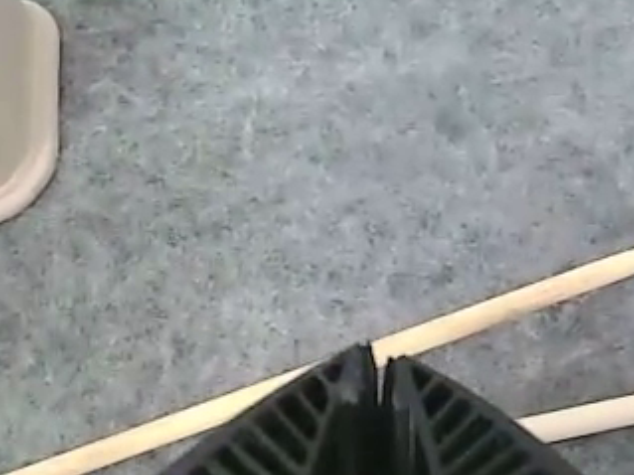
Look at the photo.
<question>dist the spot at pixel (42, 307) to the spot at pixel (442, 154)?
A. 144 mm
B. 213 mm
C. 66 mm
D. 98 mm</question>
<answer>D.</answer>
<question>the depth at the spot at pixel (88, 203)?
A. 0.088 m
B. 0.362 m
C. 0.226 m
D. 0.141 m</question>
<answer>C.</answer>
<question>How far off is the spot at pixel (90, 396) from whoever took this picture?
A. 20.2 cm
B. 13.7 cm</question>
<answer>A.</answer>
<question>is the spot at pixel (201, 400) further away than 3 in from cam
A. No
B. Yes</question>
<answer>B.</answer>
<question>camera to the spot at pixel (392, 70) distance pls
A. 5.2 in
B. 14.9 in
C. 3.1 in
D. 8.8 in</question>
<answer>D.</answer>
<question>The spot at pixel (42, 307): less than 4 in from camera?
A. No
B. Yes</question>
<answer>A.</answer>
